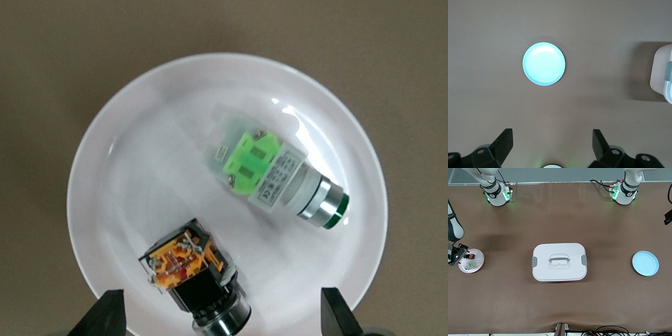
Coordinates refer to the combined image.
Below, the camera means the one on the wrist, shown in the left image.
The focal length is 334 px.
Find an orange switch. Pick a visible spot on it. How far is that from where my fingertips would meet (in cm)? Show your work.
Where the fingertips would meet: pixel (222, 294), depth: about 16.4 cm
Orange switch: pixel (193, 279), depth: about 18.4 cm
Forward = object depth - fingertip depth = 18.4 - 16.4 = 2.0 cm
Right of the fingertips: about -1.8 cm
Down from the fingertips: about -0.1 cm
Straight-line distance = sqrt(forward^2 + right^2 + down^2) = sqrt(2.0^2 + (-1.8)^2 + (-0.1)^2) = 2.7 cm
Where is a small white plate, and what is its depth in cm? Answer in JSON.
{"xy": [96, 154], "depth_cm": 19.4}
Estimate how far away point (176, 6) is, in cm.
19.2
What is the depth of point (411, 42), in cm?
18.8
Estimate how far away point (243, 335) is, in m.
0.210
